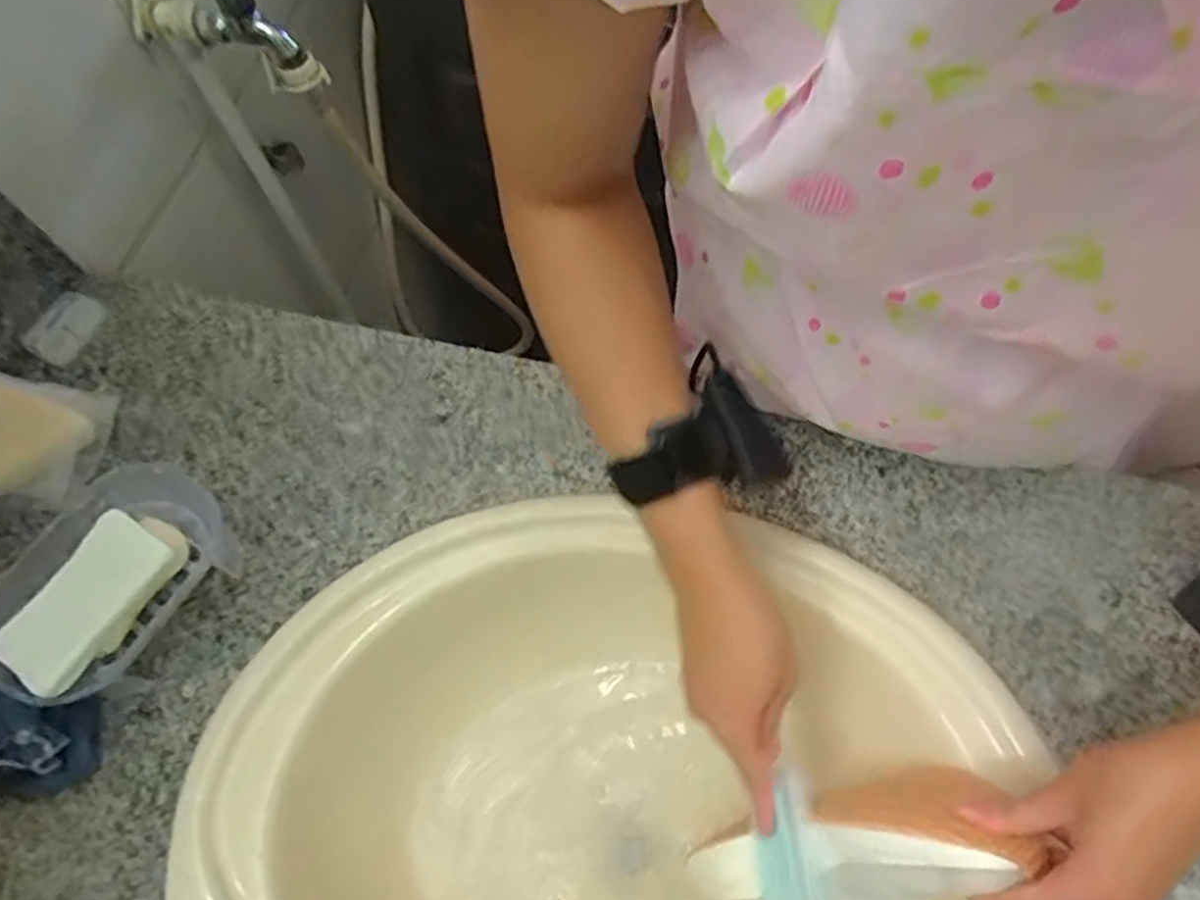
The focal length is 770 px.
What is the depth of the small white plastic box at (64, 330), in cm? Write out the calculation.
Edge pixels: (92, 297), (40, 360)
Real size ~ 6.4 cm
Size in the image = sqrt((92 - 40)**2 + (360 - 297)**2) = 82 px
Depth = focal length * real size / size in the image = 770 * 6.4 / 82 = 60.1 cm
